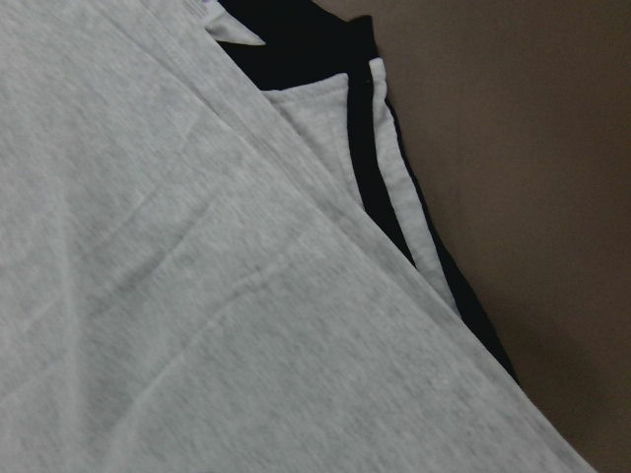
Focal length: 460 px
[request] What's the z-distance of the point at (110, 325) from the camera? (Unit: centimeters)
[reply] 21.1 cm
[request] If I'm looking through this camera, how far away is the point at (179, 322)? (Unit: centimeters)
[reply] 20.5 cm
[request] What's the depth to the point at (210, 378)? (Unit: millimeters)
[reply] 199 mm
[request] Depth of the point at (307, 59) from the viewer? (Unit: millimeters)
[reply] 206 mm
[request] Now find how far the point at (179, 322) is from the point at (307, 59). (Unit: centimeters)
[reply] 13.2 cm
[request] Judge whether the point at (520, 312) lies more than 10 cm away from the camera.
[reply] yes
